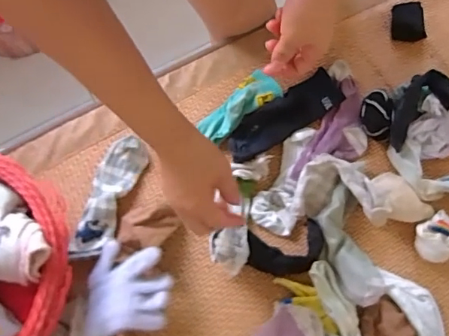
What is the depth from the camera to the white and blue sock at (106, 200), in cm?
62.0
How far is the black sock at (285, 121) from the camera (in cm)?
68.9
